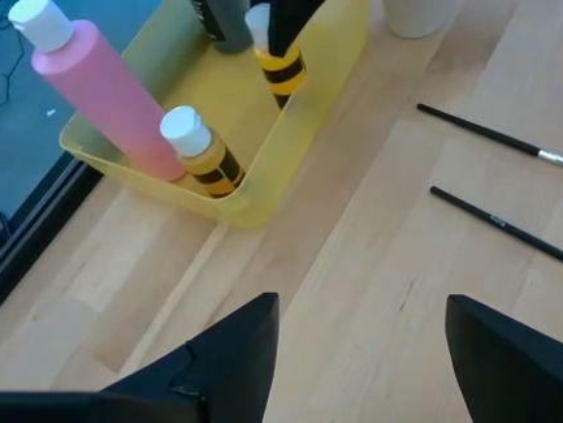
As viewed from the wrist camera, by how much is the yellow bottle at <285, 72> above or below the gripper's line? up by 2.6 inches
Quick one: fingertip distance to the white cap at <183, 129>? about 8.3 inches
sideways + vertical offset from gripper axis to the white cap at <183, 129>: left by 4.0 inches, up by 1.1 inches
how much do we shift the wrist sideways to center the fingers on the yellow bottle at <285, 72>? left by 1.6 inches
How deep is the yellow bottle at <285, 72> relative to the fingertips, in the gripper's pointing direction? about 9.8 inches
